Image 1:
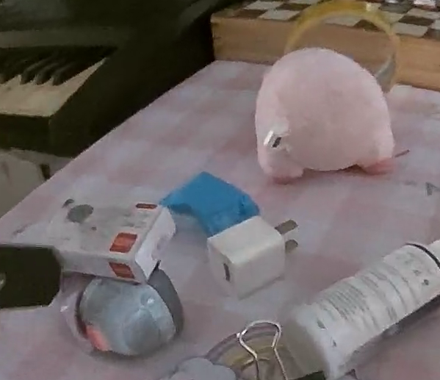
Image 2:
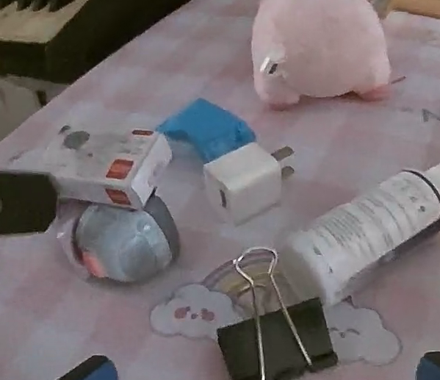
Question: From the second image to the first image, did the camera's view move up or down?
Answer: up

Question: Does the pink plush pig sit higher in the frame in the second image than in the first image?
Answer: yes

